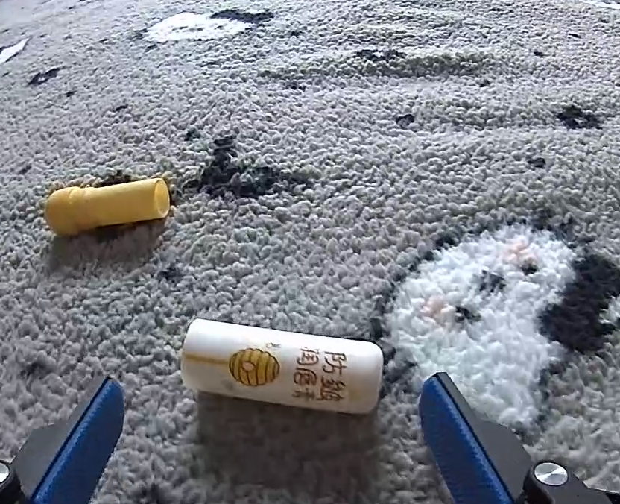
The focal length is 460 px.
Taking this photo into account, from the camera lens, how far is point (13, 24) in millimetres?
453

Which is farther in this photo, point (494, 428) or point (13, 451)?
point (13, 451)

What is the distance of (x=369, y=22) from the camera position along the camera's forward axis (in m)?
0.296

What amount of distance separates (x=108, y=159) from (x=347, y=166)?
11.8 cm

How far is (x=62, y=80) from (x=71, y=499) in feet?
1.016

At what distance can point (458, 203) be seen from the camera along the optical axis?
170 mm

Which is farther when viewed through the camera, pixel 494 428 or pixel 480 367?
pixel 480 367

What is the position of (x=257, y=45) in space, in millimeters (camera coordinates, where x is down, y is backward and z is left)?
(-136, -280, 32)

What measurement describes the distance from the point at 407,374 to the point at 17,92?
1.126ft

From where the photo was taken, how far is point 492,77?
24.1 cm

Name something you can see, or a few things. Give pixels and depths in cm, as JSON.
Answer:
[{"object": "white tube", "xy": [281, 376], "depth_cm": 11.4}]

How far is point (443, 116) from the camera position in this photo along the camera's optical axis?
0.214m

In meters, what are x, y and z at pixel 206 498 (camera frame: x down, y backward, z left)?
(0.066, -0.108, 0.027)

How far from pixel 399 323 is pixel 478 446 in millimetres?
60

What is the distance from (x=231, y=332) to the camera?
0.121m

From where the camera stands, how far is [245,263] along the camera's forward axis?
16.1 cm

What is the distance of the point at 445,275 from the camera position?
0.494 ft

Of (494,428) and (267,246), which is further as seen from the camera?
(267,246)
